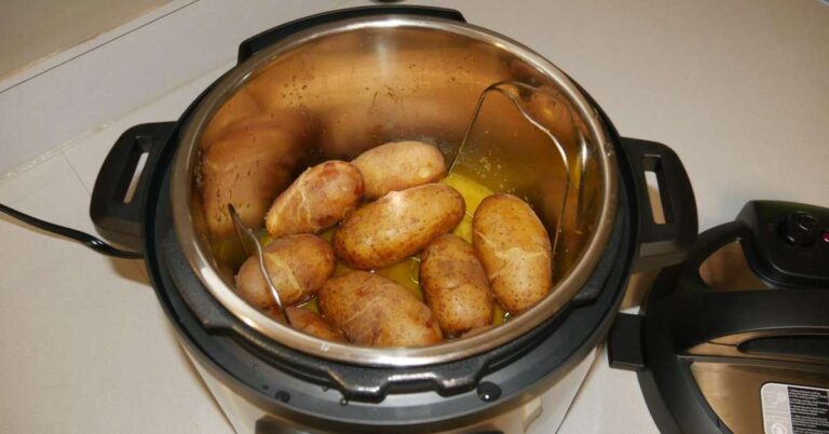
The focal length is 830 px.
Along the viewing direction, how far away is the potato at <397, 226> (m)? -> 0.508
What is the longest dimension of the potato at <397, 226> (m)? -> 0.084
